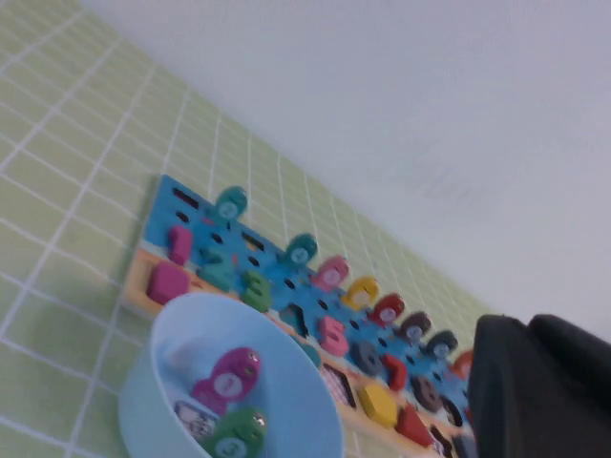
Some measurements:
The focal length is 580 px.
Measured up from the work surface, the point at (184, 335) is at 0.8 in.
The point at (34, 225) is 0.0 in above the work surface.
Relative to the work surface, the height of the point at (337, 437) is 1.7 in.
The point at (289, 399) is 1.0 in above the work surface.
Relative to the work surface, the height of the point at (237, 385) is 1.0 in.
